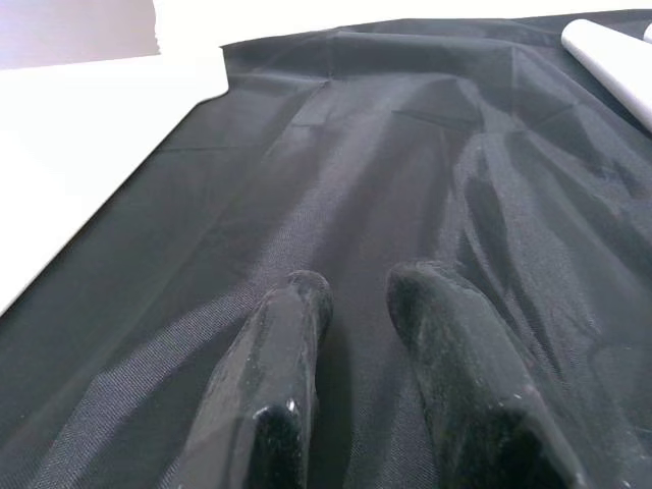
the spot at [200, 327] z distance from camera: 11 centimeters.
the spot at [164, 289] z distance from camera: 13 centimeters.
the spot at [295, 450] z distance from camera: 6 centimeters.
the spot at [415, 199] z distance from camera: 17 centimeters.
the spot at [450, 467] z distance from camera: 6 centimeters.
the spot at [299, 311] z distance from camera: 7 centimeters.
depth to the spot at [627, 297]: 12 centimeters.
